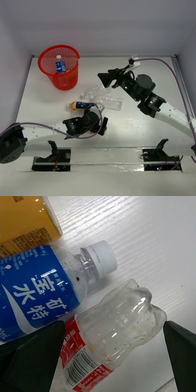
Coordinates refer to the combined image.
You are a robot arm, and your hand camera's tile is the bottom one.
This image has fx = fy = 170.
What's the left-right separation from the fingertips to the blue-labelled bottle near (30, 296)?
left: 5.7 cm
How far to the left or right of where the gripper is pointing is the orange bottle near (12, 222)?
left: 6.8 cm
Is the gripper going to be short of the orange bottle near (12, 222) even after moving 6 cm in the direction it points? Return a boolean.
false
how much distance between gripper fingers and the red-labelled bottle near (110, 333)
1.3 cm
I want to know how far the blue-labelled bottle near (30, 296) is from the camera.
12.0 cm
